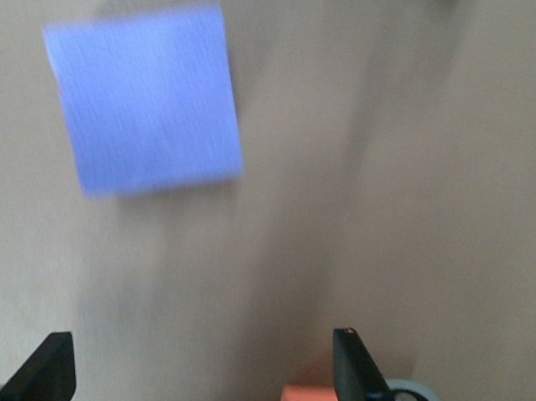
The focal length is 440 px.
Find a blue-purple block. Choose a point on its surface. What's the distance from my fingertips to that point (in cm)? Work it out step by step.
Where the fingertips would meet: at (204, 334), depth: about 16.4 cm
Blue-purple block: at (146, 93), depth: about 14.7 cm
Ahead = object depth - fingertip depth = 14.7 - 16.4 = -1.7 cm
Right of the fingertips: about -1.8 cm
Down from the fingertips: about -8.7 cm
Distance = sqrt(ahead^2 + right^2 + down^2) = sqrt((-1.7)^2 + (-1.8)^2 + (-8.7)^2) = 9.0 cm
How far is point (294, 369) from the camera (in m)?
0.258
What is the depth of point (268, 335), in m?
0.250
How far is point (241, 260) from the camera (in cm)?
23.6
